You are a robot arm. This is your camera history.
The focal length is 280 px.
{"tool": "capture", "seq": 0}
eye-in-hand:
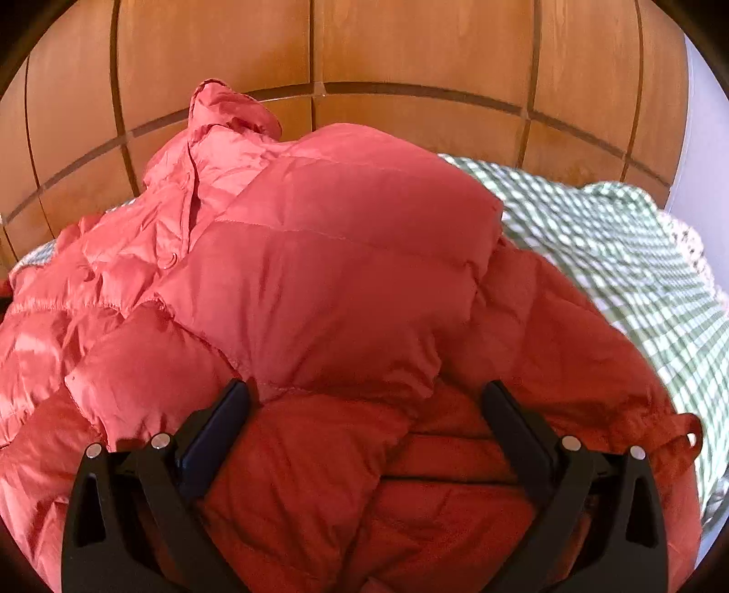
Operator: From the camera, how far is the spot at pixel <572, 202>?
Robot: 13.4 inches
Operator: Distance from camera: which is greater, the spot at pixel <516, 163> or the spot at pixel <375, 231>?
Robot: The spot at pixel <516, 163>
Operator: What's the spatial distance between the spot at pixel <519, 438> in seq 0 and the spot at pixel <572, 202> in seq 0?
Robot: 18.1 inches
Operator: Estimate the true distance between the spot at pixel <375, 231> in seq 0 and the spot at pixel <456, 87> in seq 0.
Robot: 17.3 inches
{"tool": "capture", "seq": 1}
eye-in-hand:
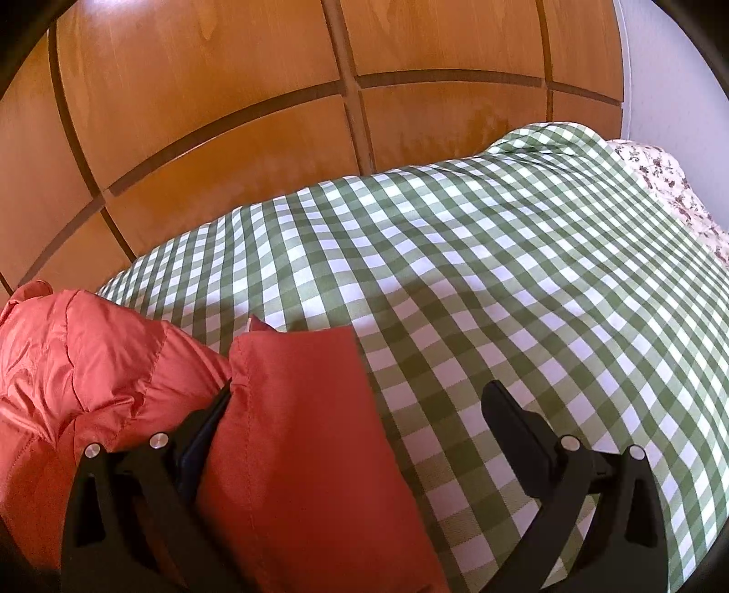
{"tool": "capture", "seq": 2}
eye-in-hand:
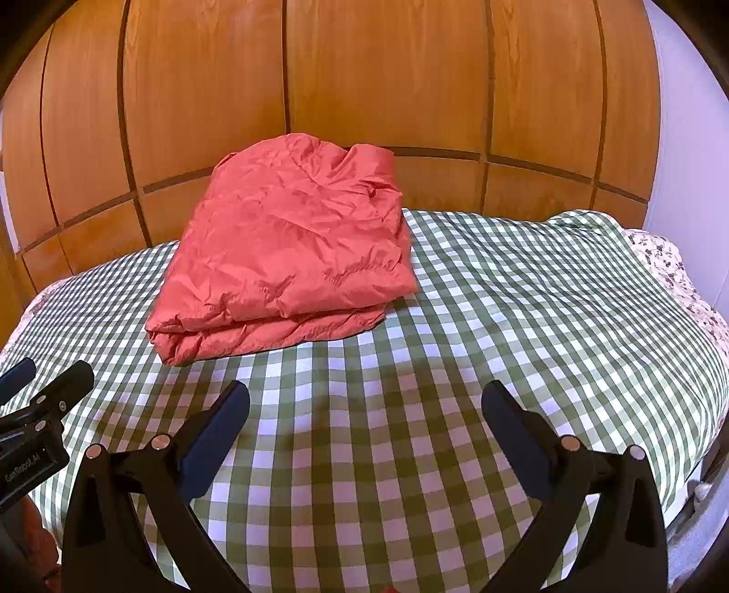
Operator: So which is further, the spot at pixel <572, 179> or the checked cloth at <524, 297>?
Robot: The spot at pixel <572, 179>
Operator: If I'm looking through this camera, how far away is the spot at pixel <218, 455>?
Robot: 3.1 inches
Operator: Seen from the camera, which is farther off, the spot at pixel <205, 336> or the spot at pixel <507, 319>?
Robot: The spot at pixel <507, 319>
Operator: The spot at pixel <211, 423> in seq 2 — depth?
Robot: 3.1 inches
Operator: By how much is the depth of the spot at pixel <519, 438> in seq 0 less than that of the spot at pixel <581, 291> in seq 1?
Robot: 4.1 inches
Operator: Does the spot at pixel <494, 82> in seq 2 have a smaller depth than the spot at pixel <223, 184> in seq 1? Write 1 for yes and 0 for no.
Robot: 0
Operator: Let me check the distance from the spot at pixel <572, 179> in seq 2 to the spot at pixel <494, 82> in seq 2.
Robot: 13.6 inches
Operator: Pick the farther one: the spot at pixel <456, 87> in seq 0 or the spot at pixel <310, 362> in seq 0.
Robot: The spot at pixel <456, 87> in seq 0
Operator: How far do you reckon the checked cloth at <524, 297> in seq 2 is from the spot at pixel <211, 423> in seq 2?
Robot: 14.6 inches
